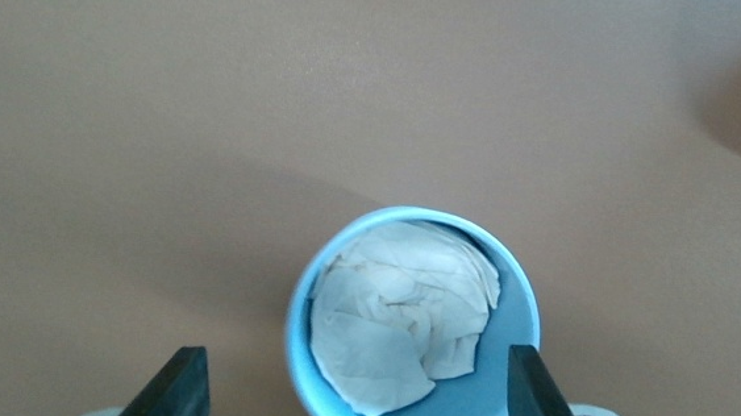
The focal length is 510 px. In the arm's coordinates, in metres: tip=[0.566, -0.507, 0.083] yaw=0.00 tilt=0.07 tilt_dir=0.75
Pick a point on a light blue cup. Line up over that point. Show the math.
Light blue cup: at (463, 408)
Going straight down, the gripper lands at: (359, 328)
Gap right in the image ≈ 0.037 m
Gap up in the image ≈ -0.026 m
Image right, in the arm's axes = (cos(yaw), sin(yaw)) = (cos(0.00), sin(0.00)) = (1.000, 0.000)
Image up, in the arm's axes = (-sin(yaw), cos(yaw)) = (0.000, 1.000)
Move = gap right * image right + gap up * image up = 0.037 * (1.000, 0.000) + (-0.026) * (0.000, 1.000) = (0.037, -0.026) m
Goal = tip + move = (0.566, -0.507) + (0.037, -0.026) = (0.603, -0.533) m
Distance to move = sqrt(0.037^2 + (-0.026)^2) = 0.045 m
Lined up before moving (within 0.02 m)? 0.045 >= 0.02, so no
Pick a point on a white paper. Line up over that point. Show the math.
White paper: at (406, 296)
Going straight down, the gripper lands at: (359, 328)
Gap right in the image ≈ 0.018 m
Gap up in the image ≈ 0.010 m
Image right, in the arm's axes = (cos(yaw), sin(yaw)) = (cos(0.00), sin(0.00)) = (1.000, 0.000)
Image up, in the arm's axes = (-sin(yaw), cos(yaw)) = (0.000, 1.000)
Move = gap right * image right + gap up * image up = 0.018 * (1.000, 0.000) + 0.010 * (0.000, 1.000) = (0.018, 0.010) m
Goal = tip + move = (0.566, -0.507) + (0.018, 0.010) = (0.584, -0.497) m
Distance to move = sqrt(0.018^2 + 0.010^2) = 0.021 m
Lined up before moving (within 0.02 m)? 0.021 >= 0.02, so no
